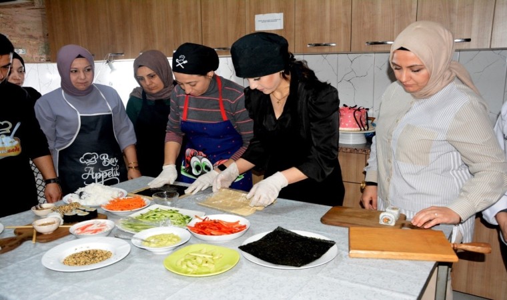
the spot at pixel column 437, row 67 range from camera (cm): 190.2
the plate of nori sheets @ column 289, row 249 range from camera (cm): 164.4
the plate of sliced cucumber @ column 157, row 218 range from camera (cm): 188.6
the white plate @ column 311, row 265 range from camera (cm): 155.2
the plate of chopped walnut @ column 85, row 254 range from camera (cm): 163.2
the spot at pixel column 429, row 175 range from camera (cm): 193.4
